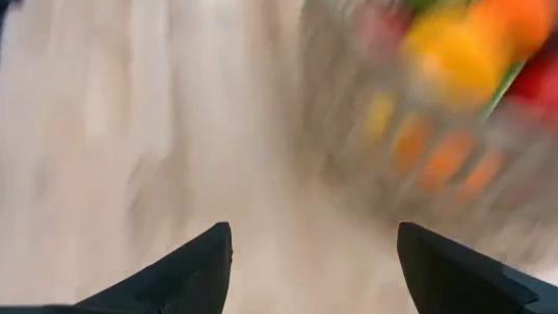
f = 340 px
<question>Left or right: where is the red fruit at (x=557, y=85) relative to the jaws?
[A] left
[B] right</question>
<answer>[B] right</answer>
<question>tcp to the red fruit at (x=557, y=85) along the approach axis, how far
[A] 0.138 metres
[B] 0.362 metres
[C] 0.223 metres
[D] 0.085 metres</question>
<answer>[C] 0.223 metres</answer>
